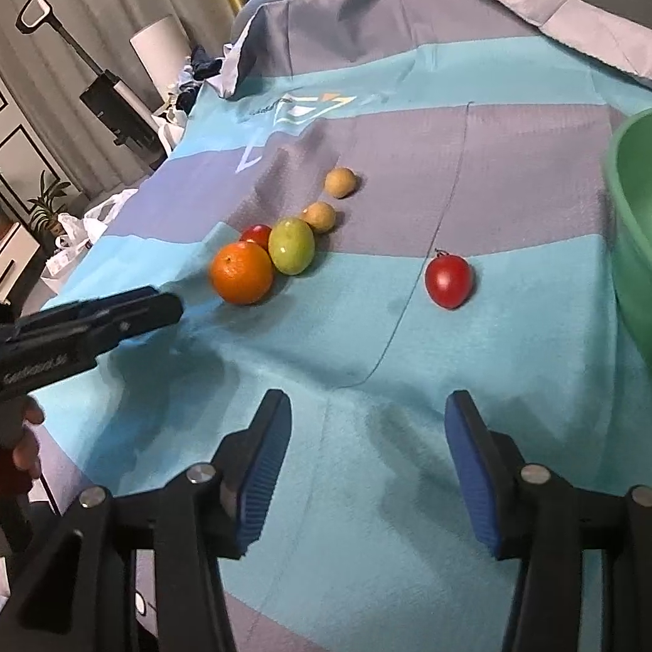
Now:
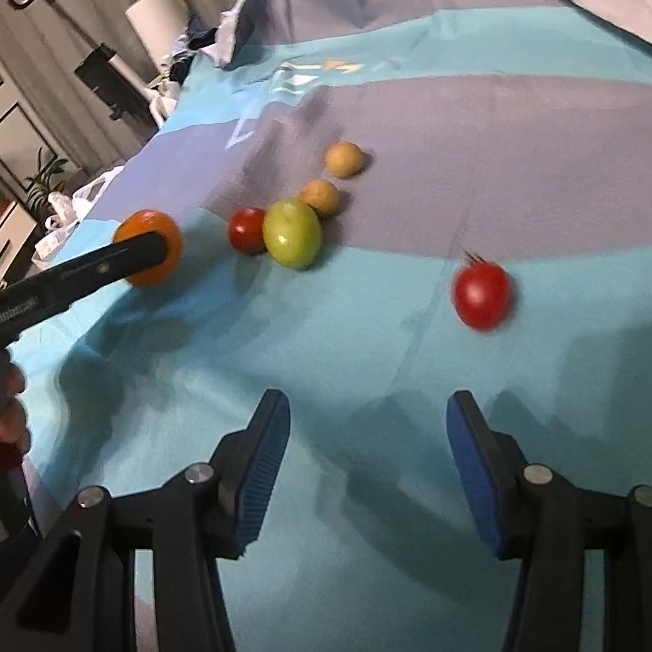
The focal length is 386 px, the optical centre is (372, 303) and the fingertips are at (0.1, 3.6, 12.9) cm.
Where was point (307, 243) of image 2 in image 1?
[302, 253]
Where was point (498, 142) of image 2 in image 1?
[469, 163]
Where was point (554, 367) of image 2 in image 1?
[509, 333]
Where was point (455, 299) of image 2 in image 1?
[428, 285]
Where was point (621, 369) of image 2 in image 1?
[562, 331]
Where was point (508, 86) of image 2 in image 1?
[481, 115]
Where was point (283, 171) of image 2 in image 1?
[289, 192]
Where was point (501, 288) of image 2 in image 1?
[464, 275]
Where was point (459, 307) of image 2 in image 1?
[430, 291]
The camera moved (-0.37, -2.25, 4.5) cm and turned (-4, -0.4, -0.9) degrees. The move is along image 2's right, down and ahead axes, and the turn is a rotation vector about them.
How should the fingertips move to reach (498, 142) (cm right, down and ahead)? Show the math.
In image 1: (469, 163)
Lens distortion: too large to triangulate
Estimated depth ~ 22.8 cm
Right of the camera ~ 8.3 cm
Down from the camera ~ -10.6 cm
From the fingertips = (right, down, depth) - fingertips = (8.3, -10.6, 22.8) - (0.1, 3.6, 12.9) = (8.2, -14.2, 9.9) cm
Between the fingers? no
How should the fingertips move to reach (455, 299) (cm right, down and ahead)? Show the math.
In image 1: (428, 285)
Lens distortion: small
With the camera's turn undone = (428, 285) rotated by (4, 0.4, 0.9) degrees = (432, 259)
Shift in y = 259 - 299 = -40 px
Pixels from centre = 259 - 303 = -44 px
Depth = (focal length * move down - pixels from centre * move ahead) / shift = (386 * (-2.25) - (-44) * 4.5) / (-40) = (-868.5 - (-198)) / (-40) = -670.5 / (-40) = 16.8 cm
Right of the camera = (x - centre x) * depth / focal length = (455 - 372) * 16.8 / 386 = 3.6 cm
Down from the camera = (y - centre y) * depth / focal length = (299 - 303) * 16.8 / 386 = -0.2 cm
From the fingertips = (right, down, depth) - fingertips = (3.6, -0.2, 16.8) - (0.1, 3.6, 12.9) = (3.5, -3.8, 3.9) cm
Between the fingers? no
